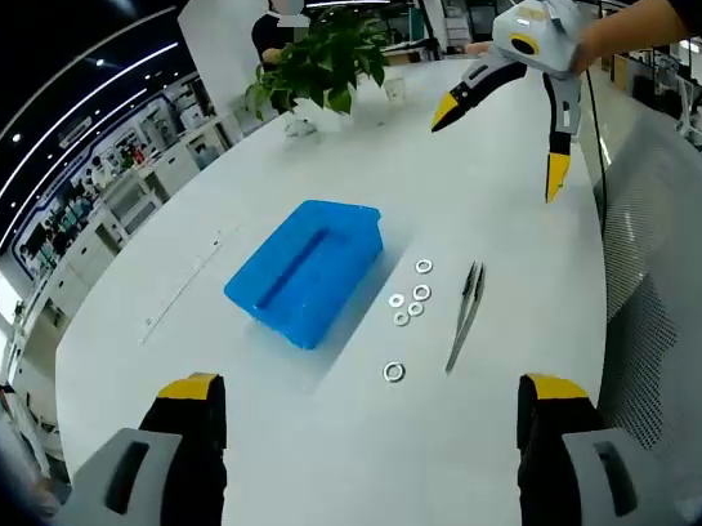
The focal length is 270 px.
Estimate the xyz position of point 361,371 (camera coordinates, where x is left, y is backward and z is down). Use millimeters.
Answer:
(-8, -226, 96)

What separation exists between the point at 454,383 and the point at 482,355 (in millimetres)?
37

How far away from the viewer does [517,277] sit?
0.832 ft

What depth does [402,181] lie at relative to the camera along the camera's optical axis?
0.435 m

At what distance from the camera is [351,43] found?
0.479 meters

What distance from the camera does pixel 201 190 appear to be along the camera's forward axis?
63.3cm

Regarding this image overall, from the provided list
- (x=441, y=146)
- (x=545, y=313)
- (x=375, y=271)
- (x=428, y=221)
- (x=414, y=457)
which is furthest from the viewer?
(x=441, y=146)

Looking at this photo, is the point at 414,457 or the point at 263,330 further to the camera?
the point at 263,330

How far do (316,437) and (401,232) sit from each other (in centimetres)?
25.8

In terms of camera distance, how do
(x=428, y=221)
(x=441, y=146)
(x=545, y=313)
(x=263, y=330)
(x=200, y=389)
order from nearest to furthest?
1. (x=200, y=389)
2. (x=545, y=313)
3. (x=263, y=330)
4. (x=428, y=221)
5. (x=441, y=146)

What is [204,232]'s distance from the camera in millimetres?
462

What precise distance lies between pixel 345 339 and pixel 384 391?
0.065 meters

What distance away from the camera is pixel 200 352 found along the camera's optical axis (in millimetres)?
272

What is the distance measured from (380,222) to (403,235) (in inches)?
1.73

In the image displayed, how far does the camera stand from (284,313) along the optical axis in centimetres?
28.6

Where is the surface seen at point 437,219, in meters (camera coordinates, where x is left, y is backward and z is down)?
(-0.116, -0.348, -0.058)

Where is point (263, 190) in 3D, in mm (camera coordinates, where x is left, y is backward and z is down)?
(182, -526, -149)

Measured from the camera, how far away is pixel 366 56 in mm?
492

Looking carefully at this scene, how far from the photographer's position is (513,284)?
9.83 inches

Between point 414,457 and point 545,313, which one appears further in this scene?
point 545,313

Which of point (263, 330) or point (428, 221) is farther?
point (428, 221)

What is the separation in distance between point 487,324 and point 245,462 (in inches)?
10.14

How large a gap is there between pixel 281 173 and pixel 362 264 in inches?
14.56
